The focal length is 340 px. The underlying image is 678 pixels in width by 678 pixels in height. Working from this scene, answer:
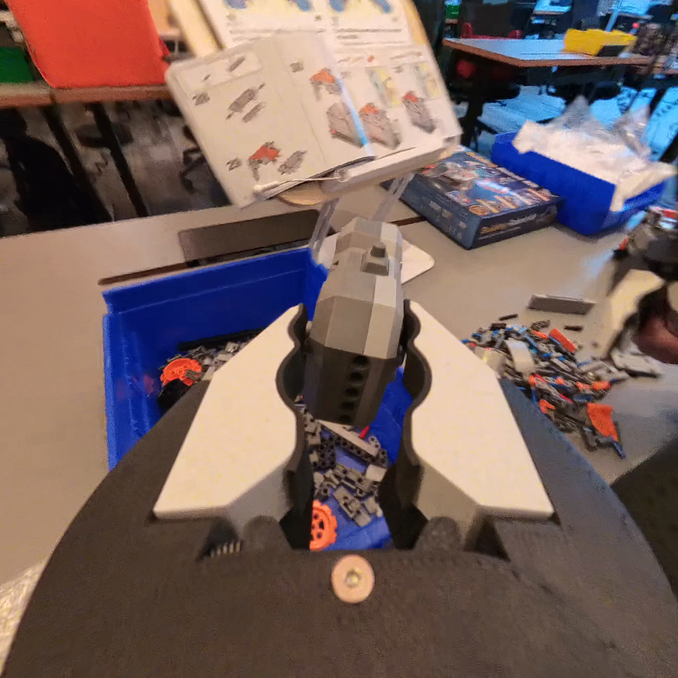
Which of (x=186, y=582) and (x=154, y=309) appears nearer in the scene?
(x=186, y=582)

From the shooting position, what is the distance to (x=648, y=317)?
305mm

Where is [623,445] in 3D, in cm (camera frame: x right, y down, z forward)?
(30.6, 11.4, 34.8)

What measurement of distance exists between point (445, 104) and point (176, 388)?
512 mm

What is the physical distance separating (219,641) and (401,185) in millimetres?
548

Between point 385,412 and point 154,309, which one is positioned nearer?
point 385,412

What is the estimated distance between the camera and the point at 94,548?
0.058 meters

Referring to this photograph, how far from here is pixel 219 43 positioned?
0.327m

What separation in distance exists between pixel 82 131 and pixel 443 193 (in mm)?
3278

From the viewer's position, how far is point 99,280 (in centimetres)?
50.5

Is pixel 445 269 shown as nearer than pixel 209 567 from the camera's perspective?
No

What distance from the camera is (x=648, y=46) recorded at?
2268 millimetres

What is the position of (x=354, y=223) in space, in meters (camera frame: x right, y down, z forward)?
(0.008, -0.056, 0.165)

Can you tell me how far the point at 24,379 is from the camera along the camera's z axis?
0.385 m

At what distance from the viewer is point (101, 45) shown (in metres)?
1.247

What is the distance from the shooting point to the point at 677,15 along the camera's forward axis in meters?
2.165

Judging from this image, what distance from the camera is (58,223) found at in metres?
1.833

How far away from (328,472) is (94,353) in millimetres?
311

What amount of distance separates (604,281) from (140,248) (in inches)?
29.98

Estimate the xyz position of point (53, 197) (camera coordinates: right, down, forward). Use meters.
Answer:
(-1.401, -0.700, 1.775)

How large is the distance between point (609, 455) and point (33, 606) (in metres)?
0.445

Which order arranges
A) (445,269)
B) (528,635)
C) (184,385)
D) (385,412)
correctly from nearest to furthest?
(528,635), (385,412), (184,385), (445,269)

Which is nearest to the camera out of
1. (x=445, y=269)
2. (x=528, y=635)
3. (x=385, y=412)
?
(x=528, y=635)
